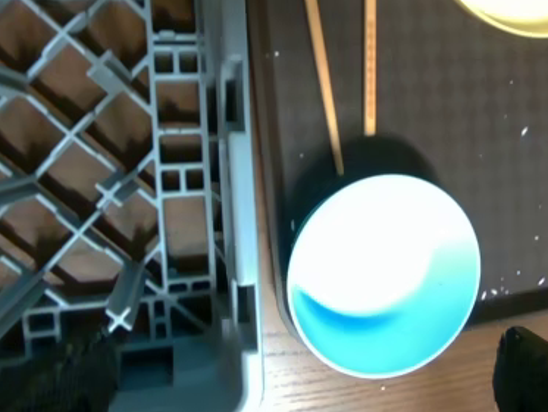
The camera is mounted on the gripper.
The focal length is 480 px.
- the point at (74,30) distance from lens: 10 in
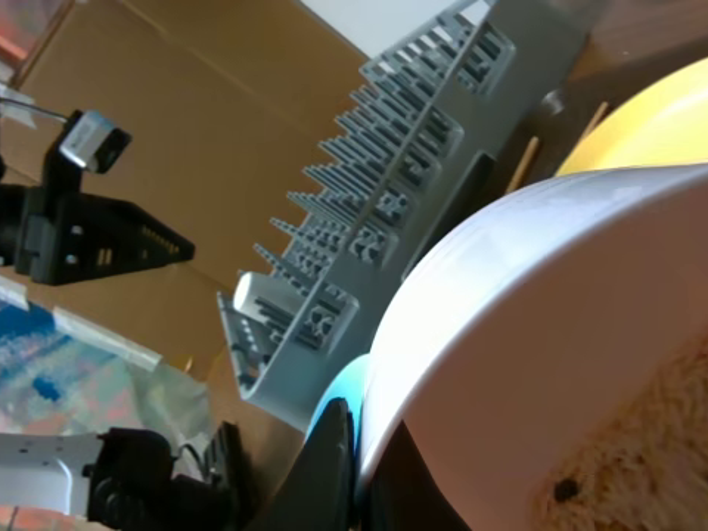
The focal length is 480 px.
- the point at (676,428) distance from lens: 5 in
